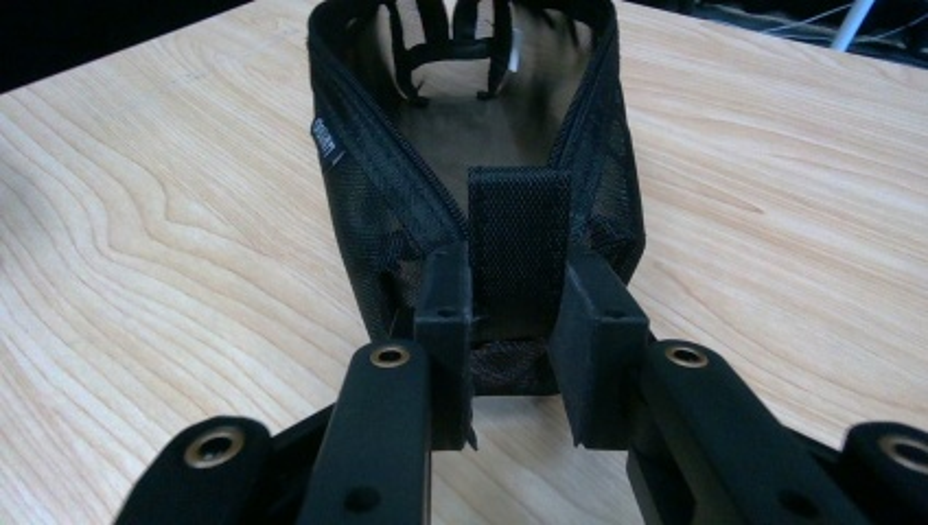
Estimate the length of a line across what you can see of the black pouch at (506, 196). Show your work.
Physical span ≈ 7.4 cm
Endpoints: (329, 196), (638, 196)
Span in the image = 638 - 329 = 309 px
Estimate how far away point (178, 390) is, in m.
0.162
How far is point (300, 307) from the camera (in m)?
0.184
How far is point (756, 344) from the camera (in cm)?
16.7
